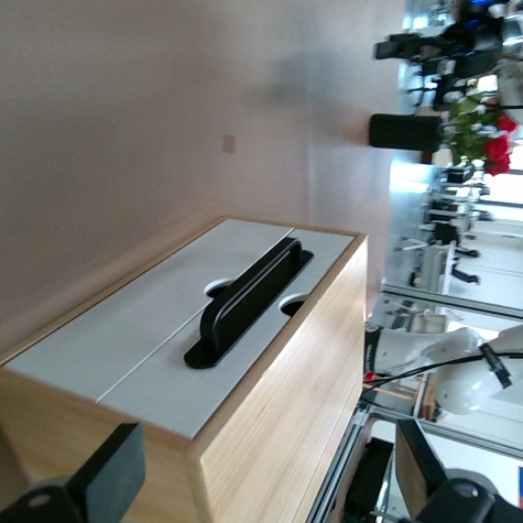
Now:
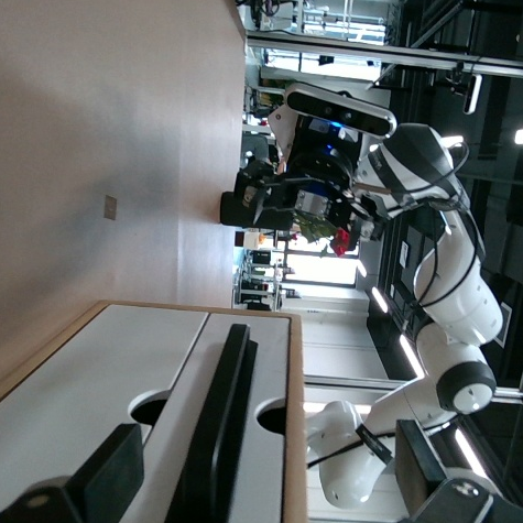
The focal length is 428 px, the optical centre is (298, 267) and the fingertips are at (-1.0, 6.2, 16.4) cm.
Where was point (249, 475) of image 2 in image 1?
[253, 335]
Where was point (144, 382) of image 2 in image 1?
[222, 273]
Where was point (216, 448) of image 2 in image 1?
[222, 310]
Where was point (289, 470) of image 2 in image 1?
[278, 337]
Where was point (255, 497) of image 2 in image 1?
[249, 346]
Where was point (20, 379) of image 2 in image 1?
[156, 263]
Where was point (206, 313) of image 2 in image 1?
[292, 228]
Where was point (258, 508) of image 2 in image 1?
[247, 351]
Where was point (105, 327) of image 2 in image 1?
[217, 234]
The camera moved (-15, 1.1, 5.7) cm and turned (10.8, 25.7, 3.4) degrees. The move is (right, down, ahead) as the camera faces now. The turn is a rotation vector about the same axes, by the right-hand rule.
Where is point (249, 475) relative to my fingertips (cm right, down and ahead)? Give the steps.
In image 1: (253, 335)
Lens distortion: small
With the camera's turn undone = (253, 335) rotated by (-10.8, -25.7, -3.4) degrees = (32, 452)
Parallax in x = 32 − 249 = -217 px
Pixels from centre = 32 − 298 = -266 px
Depth = (focal length × move right − pixels from centre × move ahead) / parallax = (428 × (-15) − (-266) × 5.7) / (-217) = (-6420 − (-1516.2)) / (-217) = -4903.8 / (-217) = 22.6 cm
Right of the camera = (x − centre x) × depth / focal length = (249 − 298) × 22.6 / 428 = -2.6 cm
Down from the camera = (y − centre y) × depth / focal length = (475 − 267) × 22.6 / 428 = 11.0 cm
From the fingertips = (right, down, depth) − fingertips = (-2.6, 11.0, 22.6) − (-1.0, 6.2, 16.4) = (-1.6, 4.8, 6.2) cm
Between the fingers? no
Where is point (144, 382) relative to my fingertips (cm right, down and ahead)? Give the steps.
In image 1: (222, 273)
Lens distortion: small
With the camera's turn undone = (222, 273) rotated by (-10.8, -25.7, -3.4) degrees = (-13, 379)
Parallax in x = -13 − 144 = -157 px
Pixels from centre = -13 − 298 = -311 px
Depth = (focal length × move right − pixels from centre × move ahead) / parallax = (428 × (-15) − (-311) × 5.7) / (-157) = (-6420 − (-1772.7)) / (-157) = -4647.3 / (-157) = 29.6 cm
Right of the camera = (x − centre x) × depth / focal length = (144 − 298) × 29.6 / 428 = -10.7 cm
Down from the camera = (y − centre y) × depth / focal length = (382 − 267) × 29.6 / 428 = 8.0 cm
From the fingertips = (right, down, depth) − fingertips = (-10.7, 8.0, 29.6) − (-1.0, 6.2, 16.4) = (-9.7, 1.8, 13.2) cm
Between the fingers? no
